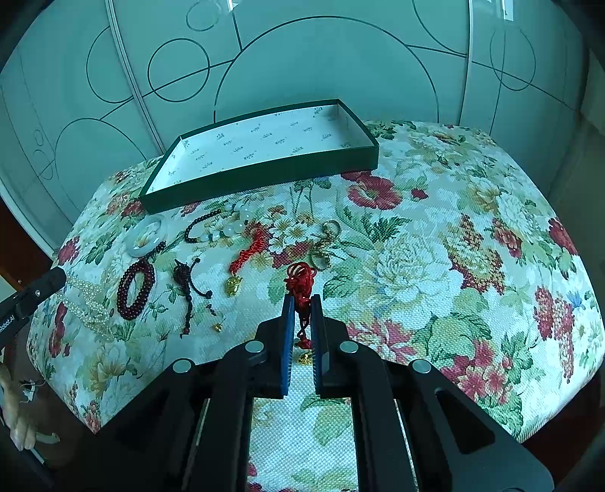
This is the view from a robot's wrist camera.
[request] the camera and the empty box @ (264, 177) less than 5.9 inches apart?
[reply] no
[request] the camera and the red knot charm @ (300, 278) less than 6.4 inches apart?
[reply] yes
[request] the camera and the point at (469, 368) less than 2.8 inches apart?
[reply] no
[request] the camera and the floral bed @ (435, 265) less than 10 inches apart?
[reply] yes
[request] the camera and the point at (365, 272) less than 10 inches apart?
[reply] yes
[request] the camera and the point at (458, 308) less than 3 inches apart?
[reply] no
